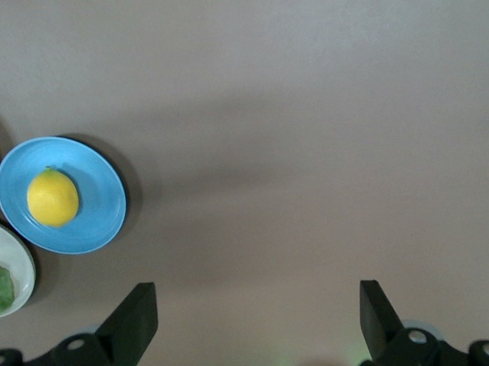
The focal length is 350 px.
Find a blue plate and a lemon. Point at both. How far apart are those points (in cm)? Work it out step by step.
Blue plate: pixel (97, 221), depth ≈ 56.0 cm
Lemon: pixel (52, 194), depth ≈ 49.8 cm
Difference across the image ≈ 6.1 cm
Depth difference = 56.0 - 49.8 = 6.2 cm
Total distance = √(difference across the image² + depth difference²) = √(6.1² + 6.2²) = 8.7 cm
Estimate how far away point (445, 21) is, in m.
0.489
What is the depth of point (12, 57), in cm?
49.9
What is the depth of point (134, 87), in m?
0.512
